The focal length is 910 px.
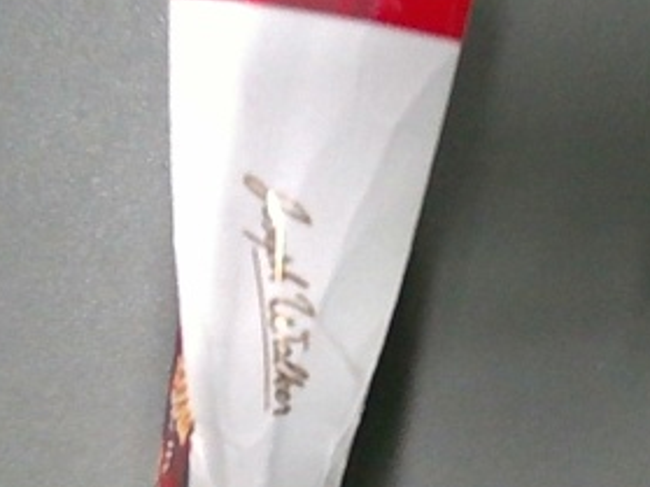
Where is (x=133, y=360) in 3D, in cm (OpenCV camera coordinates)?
(-4.7, 2.9, 23.2)

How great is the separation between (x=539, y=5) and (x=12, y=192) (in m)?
0.132

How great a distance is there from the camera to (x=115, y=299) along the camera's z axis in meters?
0.228

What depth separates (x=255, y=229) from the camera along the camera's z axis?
0.131 m

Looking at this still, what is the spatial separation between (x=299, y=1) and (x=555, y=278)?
0.420 feet

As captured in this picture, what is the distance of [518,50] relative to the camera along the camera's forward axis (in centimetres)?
21.4

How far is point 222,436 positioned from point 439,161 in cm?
10.4

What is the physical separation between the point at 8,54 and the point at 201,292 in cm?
10.8

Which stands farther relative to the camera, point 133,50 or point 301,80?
point 133,50

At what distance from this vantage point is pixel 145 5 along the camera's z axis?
21.3 centimetres

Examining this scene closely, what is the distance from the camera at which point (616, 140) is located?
0.717 feet

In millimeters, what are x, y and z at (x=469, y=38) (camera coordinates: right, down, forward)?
(34, -49, 214)

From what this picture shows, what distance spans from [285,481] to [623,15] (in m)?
0.140

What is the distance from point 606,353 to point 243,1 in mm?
150

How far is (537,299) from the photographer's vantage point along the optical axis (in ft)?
0.749

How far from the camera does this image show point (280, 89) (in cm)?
12.6

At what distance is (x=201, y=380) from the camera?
0.140 m

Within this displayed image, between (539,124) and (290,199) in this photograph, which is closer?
(290,199)

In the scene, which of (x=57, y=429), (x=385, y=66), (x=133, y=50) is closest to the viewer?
(x=385, y=66)

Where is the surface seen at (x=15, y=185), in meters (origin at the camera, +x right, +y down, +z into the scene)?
(-0.072, -0.014, 0.223)

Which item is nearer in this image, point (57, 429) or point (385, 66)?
point (385, 66)

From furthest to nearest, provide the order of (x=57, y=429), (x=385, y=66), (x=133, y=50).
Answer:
1. (x=57, y=429)
2. (x=133, y=50)
3. (x=385, y=66)

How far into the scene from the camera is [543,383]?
23.4 cm
